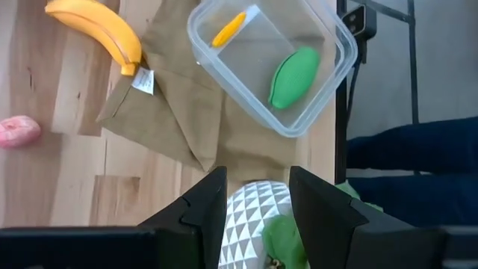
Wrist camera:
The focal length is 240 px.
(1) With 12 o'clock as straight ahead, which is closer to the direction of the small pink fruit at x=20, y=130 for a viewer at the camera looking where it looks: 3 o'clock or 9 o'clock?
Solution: 9 o'clock.
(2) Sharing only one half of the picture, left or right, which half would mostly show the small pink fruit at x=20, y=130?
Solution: Left.
